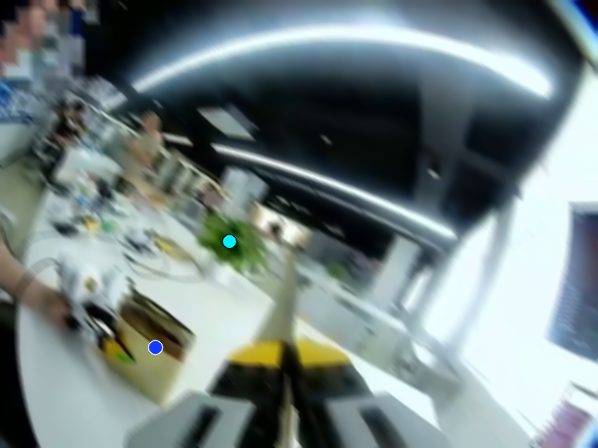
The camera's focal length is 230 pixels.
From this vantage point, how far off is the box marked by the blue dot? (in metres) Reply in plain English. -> The camera is 0.257 m from the box marked by the blue dot.
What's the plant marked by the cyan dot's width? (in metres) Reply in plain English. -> I'd put it at 0.201 m.
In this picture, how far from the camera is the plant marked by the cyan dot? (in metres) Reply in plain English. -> Roughly 0.991 m.
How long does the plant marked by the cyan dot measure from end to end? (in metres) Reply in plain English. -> I'd put the plant marked by the cyan dot at 0.323 m.
